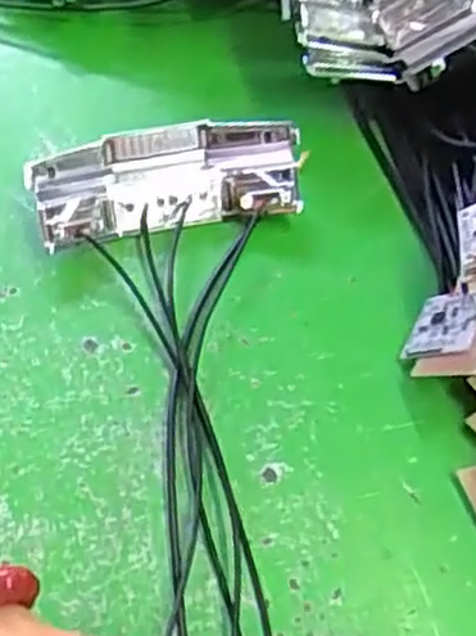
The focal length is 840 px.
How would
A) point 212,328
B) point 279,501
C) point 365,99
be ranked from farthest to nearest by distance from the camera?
point 365,99, point 212,328, point 279,501

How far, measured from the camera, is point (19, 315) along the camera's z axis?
0.30 m

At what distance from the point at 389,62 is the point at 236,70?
0.07 meters

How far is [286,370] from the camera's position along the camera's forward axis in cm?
29.1

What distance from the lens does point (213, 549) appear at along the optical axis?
9.97 inches

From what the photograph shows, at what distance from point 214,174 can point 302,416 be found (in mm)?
100

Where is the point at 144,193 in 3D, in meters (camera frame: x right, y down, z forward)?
(-0.035, -0.046, 0.317)

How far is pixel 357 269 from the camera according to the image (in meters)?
0.32

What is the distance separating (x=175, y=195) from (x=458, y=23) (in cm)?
11.7

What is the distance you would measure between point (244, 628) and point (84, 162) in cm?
17.7

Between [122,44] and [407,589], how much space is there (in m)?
0.26

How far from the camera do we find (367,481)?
0.883 ft

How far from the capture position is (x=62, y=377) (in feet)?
0.94

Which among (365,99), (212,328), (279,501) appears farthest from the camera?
(365,99)

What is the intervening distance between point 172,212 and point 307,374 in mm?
81

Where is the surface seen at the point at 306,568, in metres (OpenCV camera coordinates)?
(0.020, 0.075, 0.252)

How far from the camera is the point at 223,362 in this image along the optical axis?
29.1 cm

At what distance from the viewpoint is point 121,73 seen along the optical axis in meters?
0.37

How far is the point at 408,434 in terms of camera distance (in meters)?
0.28

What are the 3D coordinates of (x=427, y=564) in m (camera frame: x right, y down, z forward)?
(0.056, 0.074, 0.256)

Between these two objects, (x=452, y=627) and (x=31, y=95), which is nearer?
(x=452, y=627)

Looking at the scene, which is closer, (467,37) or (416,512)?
(416,512)

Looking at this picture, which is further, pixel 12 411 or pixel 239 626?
pixel 12 411
